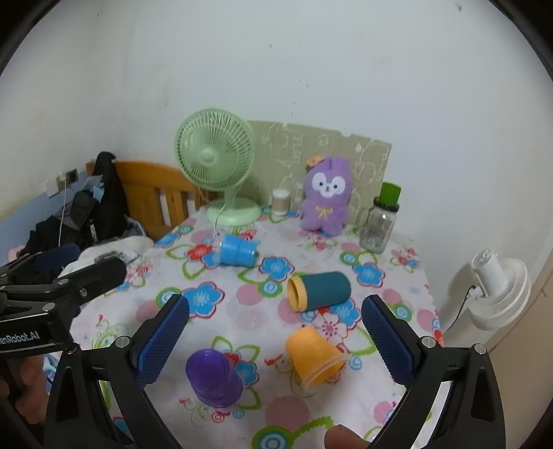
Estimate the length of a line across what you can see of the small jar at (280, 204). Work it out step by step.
True span ≈ 8.8 cm
Edge pixels: (280, 216), (281, 188)
Apparent span = √((281 - 280)² + (216 - 188)²) = 28 px
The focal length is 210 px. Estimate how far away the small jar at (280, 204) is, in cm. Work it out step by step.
Depth = focal length × true span / apparent span = 210 × 8.8 / 28 = 66.0 cm
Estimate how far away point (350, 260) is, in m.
0.505
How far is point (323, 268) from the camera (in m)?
0.475
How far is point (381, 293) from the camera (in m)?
0.412
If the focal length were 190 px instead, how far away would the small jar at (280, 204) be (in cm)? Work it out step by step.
Depth = focal length × true span / apparent span = 190 × 8.8 / 28 = 59.7 cm
